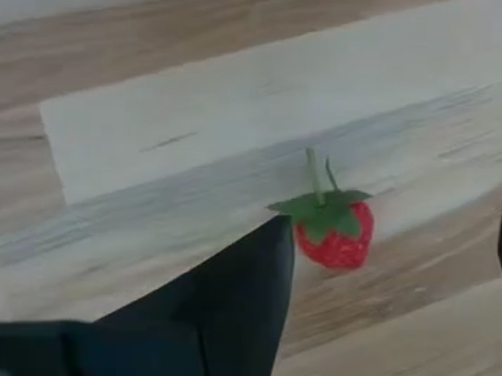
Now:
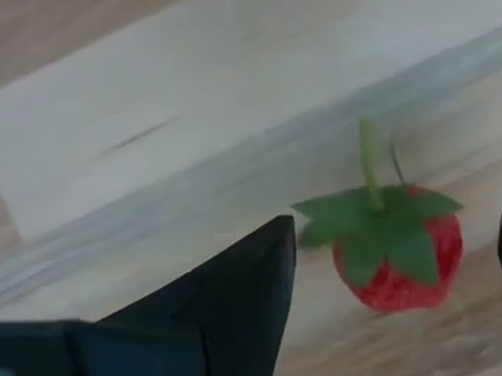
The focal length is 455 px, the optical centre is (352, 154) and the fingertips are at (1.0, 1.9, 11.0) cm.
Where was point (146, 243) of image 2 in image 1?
[164, 215]
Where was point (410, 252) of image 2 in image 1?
[346, 224]
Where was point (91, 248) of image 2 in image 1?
[122, 214]
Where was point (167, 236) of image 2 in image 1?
[180, 211]
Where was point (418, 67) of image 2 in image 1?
[360, 121]
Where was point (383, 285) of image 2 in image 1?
[330, 248]
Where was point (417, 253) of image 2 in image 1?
[352, 229]
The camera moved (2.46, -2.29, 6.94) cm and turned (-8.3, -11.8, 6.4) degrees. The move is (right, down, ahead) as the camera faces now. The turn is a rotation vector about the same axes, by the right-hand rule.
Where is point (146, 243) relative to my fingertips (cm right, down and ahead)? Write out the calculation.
Match in image 1: (164, 215)
Lens distortion: small
Corrected for the turn = (164, 215) rotated by (8.3, 11.8, -6.4) degrees = (272, 161)
Parallax in x = 272 − 146 = 126 px
Pixels from centre = 272 − 352 = -80 px
Depth = (focal length × move right − pixels from centre × move ahead) ÷ parallax = (455 × 2.46 − (-80) × 6.94) ÷ 126 = (1119.3 − (-555.2)) ÷ 126 = 1674.5 ÷ 126 = 13.3 cm
Right of the camera = (x − centre x) × depth ÷ focal length = (146 − 352) × 13.3 ÷ 455 = -6.0 cm
Down from the camera = (y − centre y) × depth ÷ focal length = (243 − 154) × 13.3 ÷ 455 = 2.6 cm
Offset = (right, down, depth) − fingertips = (-6.0, 2.6, 13.3) − (1.0, 1.9, 11.0) = (-7.0, 0.7, 2.3) cm
Between the fingers? no
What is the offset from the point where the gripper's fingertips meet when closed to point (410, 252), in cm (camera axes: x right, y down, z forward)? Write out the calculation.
Match in image 1: (346, 224)
Lens distortion: small
Corrected for the turn = (346, 224) rotated by (8.3, 11.8, -6.4) degrees = (445, 153)
Parallax in y = 153 − 252 = -99 px
Pixels from centre = 153 − 154 = -1 px
Depth = (focal length × move down − pixels from centre × move ahead) ÷ parallax = (455 × (-2.29) − (-1) × 6.94) ÷ (-99) = (-1041.95 − (-6.94)) ÷ (-99) = -1035.01 ÷ (-99) = 10.5 cm
Right of the camera = (x − centre x) × depth ÷ focal length = (410 − 352) × 10.5 ÷ 455 = 1.3 cm
Down from the camera = (y − centre y) × depth ÷ focal length = (252 − 154) × 10.5 ÷ 455 = 2.3 cm
Offset = (right, down, depth) − fingertips = (1.3, 2.3, 10.5) − (1.0, 1.9, 11.0) = (0.3, 0.4, -0.5) cm
Between the fingers? yes
